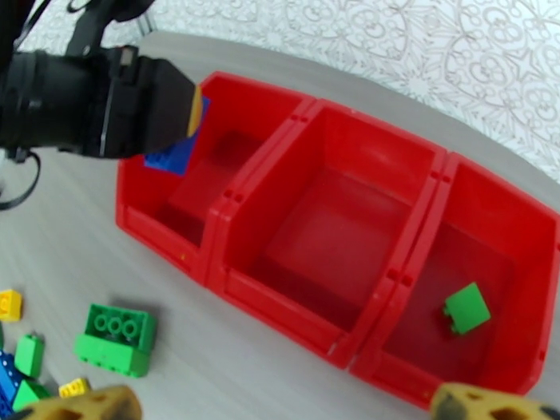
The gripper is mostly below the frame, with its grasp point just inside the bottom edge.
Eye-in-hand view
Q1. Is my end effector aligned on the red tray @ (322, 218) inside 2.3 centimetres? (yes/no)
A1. No.

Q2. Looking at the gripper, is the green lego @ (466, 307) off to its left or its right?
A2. Right.

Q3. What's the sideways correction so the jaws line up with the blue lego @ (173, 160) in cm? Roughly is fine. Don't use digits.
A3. Nine centimetres to the left.

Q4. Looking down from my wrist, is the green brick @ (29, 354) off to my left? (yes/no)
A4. Yes.

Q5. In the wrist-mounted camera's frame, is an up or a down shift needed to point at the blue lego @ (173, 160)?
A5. Up.

